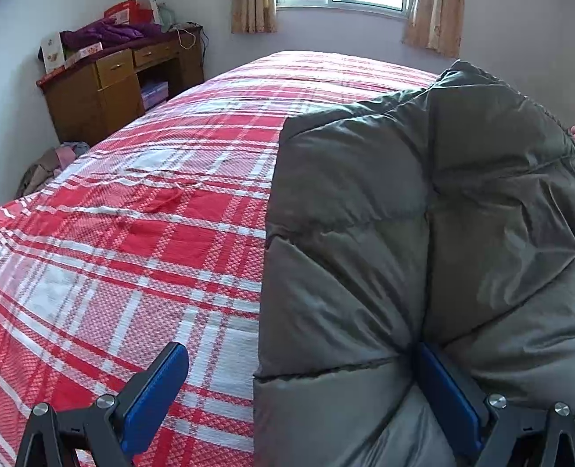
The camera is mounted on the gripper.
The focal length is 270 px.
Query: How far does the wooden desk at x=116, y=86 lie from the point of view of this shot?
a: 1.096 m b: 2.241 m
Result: a: 1.096 m
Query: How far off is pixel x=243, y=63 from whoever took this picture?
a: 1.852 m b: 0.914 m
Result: a: 1.852 m
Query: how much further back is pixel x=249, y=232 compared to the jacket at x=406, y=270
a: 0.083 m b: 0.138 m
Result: a: 0.083 m
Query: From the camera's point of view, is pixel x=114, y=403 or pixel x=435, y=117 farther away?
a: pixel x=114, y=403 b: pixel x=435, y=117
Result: b: pixel x=435, y=117
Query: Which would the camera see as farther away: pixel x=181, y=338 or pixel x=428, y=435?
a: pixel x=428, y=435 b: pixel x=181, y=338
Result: b: pixel x=181, y=338
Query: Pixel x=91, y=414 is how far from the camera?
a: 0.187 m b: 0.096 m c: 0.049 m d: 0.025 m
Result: c: 0.049 m
